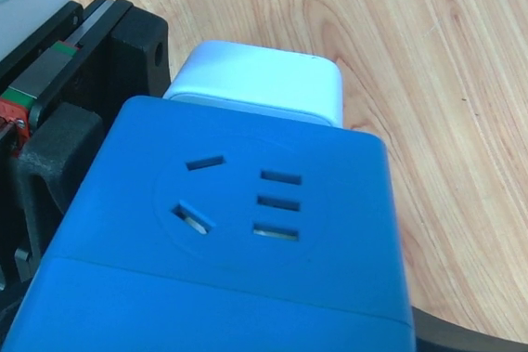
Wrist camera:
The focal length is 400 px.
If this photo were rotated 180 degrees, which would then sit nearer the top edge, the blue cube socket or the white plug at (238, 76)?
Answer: the blue cube socket
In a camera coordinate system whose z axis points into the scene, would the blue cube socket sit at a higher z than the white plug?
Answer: no
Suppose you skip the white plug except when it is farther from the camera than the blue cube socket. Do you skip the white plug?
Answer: no
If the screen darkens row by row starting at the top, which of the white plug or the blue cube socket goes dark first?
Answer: the white plug
